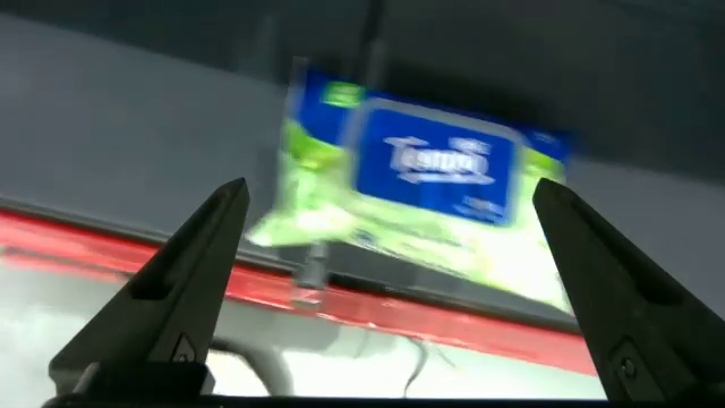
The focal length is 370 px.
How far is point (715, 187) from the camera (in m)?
0.298
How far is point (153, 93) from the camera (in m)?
0.276
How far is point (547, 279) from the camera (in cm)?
22.5
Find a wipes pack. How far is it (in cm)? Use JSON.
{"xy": [411, 175], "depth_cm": 21.9}
